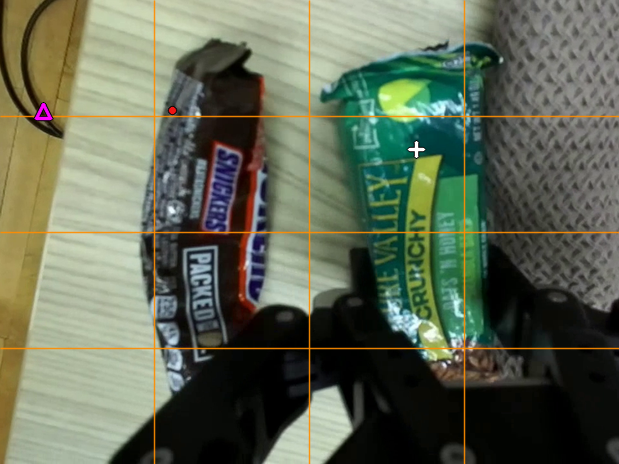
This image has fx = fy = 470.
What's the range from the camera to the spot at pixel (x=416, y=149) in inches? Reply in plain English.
Depth: 5.1 inches.
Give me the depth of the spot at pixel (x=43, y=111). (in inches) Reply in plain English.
Its depth is about 34.8 inches.
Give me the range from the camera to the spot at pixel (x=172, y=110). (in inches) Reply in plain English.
Its depth is about 5.3 inches.
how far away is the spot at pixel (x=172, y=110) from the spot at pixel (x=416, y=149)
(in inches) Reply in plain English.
Approximately 2.7 inches.
